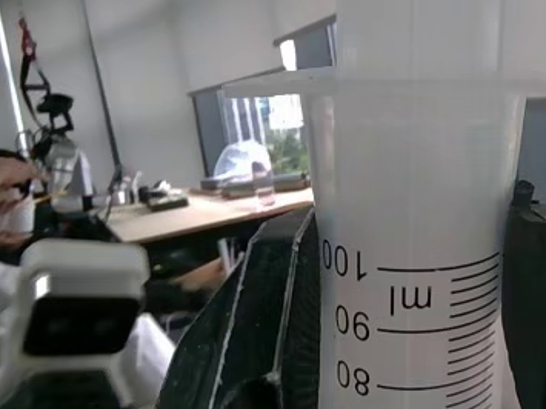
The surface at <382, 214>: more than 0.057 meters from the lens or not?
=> Yes.
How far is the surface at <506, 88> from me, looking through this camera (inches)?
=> About 3.1 inches.
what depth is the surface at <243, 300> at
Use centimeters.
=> About 7.0 centimeters.
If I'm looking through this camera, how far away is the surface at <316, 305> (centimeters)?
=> About 8.7 centimeters.
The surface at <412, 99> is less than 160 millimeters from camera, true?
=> Yes.
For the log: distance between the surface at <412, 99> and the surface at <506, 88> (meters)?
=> About 0.013 meters.
